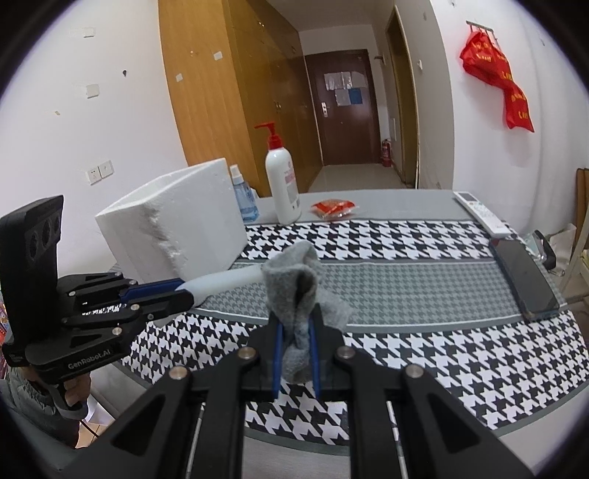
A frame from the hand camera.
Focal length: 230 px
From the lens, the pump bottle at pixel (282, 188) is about 40.0 centimetres away.
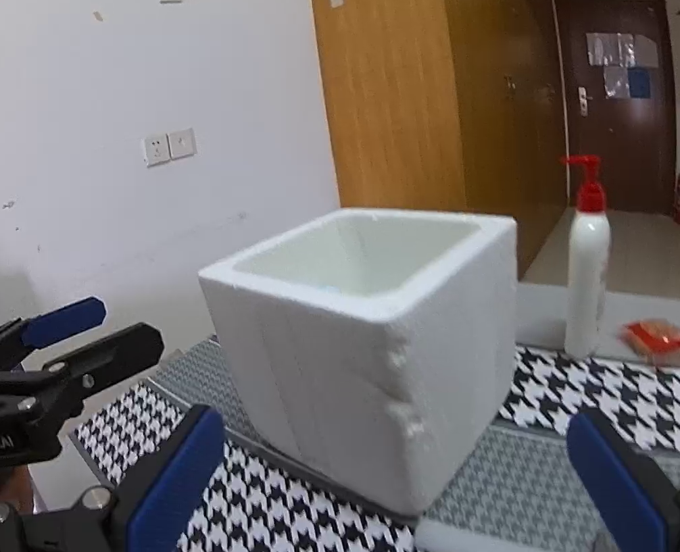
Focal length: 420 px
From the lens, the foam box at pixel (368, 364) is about 20.4 centimetres away.
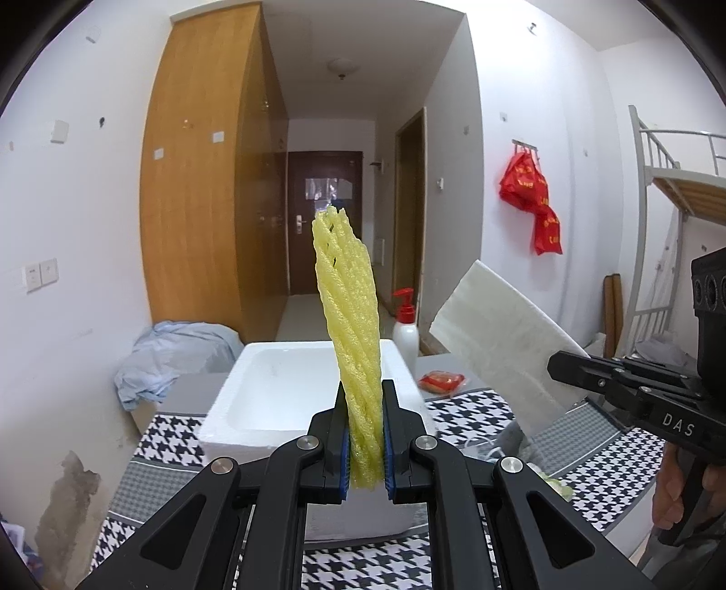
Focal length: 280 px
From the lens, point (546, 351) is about 14.9 centimetres away.
